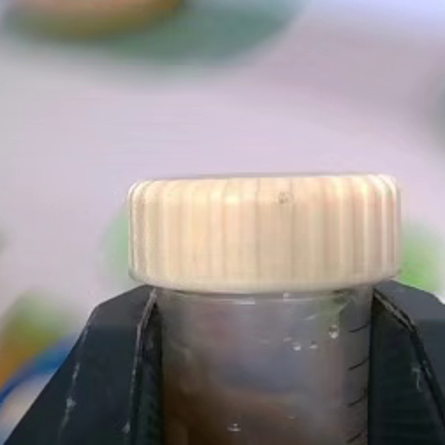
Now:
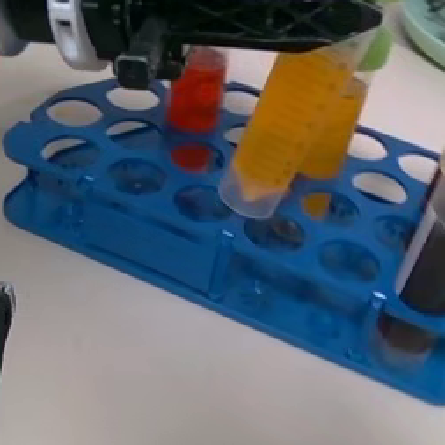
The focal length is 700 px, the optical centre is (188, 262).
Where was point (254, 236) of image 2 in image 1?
out of view
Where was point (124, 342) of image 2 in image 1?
out of view
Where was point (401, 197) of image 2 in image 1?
out of view
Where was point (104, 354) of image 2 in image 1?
out of view
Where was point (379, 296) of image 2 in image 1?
out of view
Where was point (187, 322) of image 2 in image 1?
out of view
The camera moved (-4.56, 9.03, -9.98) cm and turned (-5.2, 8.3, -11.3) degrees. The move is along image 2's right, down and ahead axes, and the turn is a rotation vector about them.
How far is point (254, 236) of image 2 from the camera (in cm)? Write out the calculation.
In image 1: out of view, so can't triangulate
Depth by eye: about 30.8 cm
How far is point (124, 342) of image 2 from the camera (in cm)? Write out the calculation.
In image 1: out of view, so can't triangulate
Depth by eye: about 30.5 cm
